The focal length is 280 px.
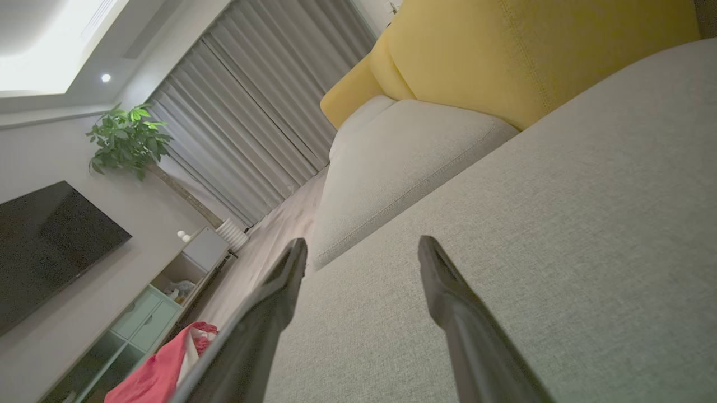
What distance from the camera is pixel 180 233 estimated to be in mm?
2872

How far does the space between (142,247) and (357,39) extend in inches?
123.54

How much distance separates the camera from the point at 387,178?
653mm

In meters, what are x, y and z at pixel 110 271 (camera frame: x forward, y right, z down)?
(2.244, -2.068, 0.389)

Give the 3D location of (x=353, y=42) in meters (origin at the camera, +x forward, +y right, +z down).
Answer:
(3.142, -0.063, -2.082)

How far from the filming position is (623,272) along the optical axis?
0.169 metres

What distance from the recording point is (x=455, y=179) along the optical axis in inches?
16.60

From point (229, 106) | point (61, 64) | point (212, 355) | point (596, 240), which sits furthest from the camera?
point (229, 106)

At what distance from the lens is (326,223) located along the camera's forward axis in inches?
28.47

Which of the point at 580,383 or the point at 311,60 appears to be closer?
the point at 580,383

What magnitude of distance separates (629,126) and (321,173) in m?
3.400

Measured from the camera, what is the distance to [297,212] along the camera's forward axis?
2805 millimetres

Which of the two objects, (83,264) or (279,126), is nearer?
(83,264)

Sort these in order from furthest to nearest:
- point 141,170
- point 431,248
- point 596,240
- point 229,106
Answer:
point 229,106 > point 141,170 > point 596,240 > point 431,248

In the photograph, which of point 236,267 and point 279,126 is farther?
point 279,126

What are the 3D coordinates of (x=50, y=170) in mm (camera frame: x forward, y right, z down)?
(2273, -2674, -470)

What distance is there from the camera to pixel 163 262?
266.7 centimetres

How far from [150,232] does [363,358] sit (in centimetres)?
325.2

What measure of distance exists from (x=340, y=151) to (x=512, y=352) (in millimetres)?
1359

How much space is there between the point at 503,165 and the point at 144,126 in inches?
143.13

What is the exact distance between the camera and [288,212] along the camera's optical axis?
3.122 m

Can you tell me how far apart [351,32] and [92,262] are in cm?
333.0

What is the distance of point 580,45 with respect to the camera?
1.398 feet
